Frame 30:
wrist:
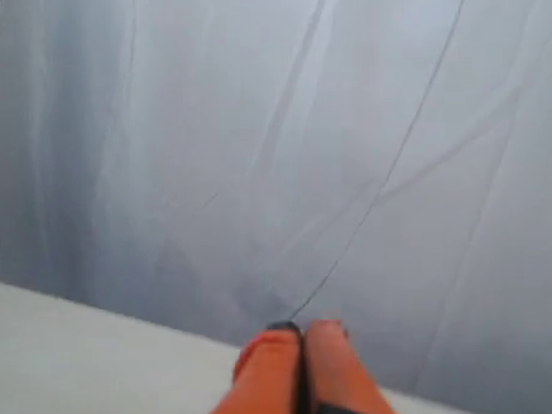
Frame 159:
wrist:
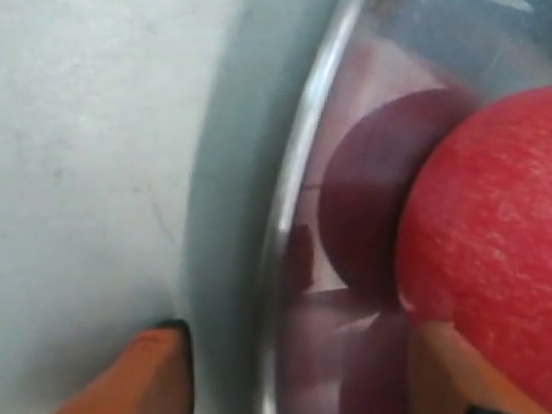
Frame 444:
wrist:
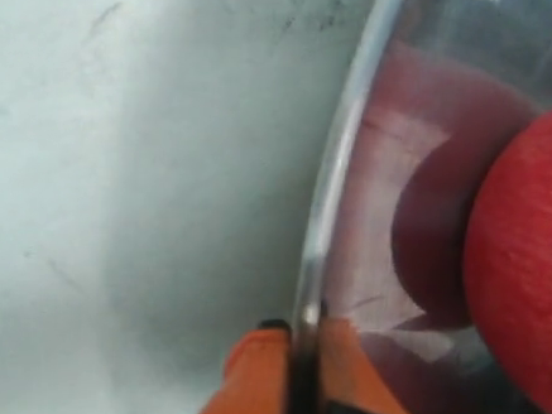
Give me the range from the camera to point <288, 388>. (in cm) 9.3
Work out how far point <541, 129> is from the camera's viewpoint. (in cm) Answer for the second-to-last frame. 12.6
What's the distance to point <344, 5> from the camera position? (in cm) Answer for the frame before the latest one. 12.0
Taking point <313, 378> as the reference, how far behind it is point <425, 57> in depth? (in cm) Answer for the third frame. 2.2
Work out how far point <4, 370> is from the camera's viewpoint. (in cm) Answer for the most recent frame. 12.2
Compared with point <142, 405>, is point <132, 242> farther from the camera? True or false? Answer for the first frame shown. True
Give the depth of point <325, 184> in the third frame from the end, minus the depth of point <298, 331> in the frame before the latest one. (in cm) 68.4
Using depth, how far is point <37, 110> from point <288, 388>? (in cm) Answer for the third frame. 6.3
